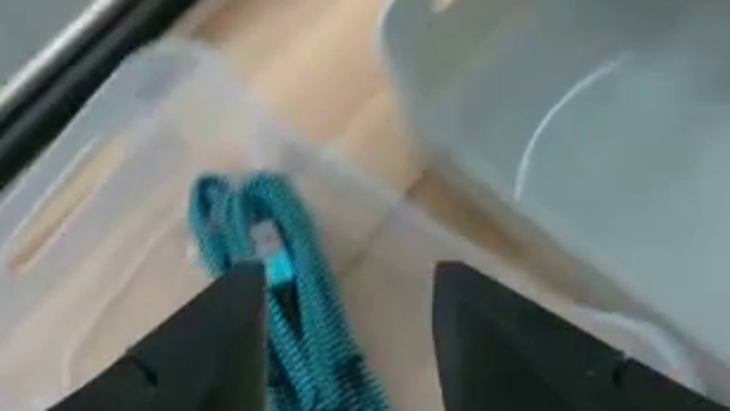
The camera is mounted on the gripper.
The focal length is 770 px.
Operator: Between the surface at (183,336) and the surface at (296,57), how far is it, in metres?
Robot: 0.285 m
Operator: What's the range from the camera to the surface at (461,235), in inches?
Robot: 12.4 in
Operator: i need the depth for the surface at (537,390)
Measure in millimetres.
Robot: 75 mm
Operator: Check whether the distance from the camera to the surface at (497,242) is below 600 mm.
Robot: Yes
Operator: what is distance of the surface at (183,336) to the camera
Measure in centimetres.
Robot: 8.0 cm
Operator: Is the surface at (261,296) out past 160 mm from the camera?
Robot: No
